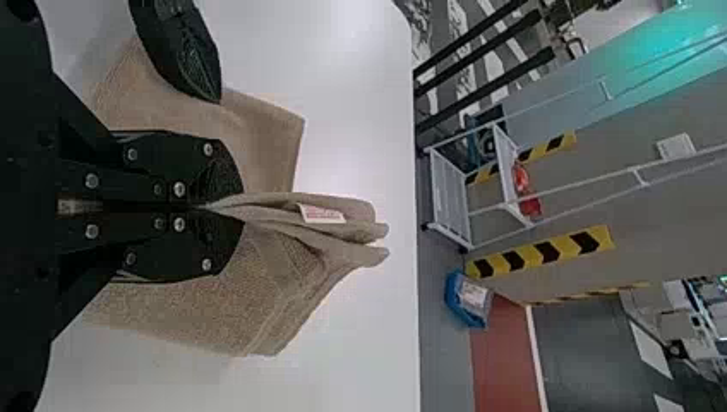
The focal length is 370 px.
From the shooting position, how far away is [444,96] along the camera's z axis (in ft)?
9.615

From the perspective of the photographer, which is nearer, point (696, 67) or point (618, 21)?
point (696, 67)

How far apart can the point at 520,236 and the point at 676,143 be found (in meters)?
0.830

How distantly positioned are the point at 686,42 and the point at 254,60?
2.387 meters

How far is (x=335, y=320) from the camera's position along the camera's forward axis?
15.13 inches

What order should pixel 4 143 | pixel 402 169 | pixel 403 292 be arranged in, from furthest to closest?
pixel 402 169, pixel 403 292, pixel 4 143

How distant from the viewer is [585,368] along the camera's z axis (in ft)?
11.021

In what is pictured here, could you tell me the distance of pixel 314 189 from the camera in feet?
1.402

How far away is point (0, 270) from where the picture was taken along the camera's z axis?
0.336ft

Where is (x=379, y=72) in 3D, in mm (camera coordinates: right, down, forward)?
(18, -221, 626)

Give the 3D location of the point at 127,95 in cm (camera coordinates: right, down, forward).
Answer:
(-19.1, -8.6, 29.3)

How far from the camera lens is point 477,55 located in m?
2.274

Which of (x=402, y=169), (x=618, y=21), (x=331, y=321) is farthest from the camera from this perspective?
(x=618, y=21)

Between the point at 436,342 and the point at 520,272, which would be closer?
the point at 436,342

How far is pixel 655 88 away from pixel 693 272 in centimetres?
101.6

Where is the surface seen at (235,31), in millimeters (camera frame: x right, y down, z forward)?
(-152, -197, 423)

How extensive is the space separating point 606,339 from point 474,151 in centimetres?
308.8

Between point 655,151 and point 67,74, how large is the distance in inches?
86.98

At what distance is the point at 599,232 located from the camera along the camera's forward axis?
5.935 feet

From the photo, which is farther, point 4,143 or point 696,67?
point 696,67

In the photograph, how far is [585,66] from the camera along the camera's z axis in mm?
2248

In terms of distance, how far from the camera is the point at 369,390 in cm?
38.5

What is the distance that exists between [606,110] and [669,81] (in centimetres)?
29.2
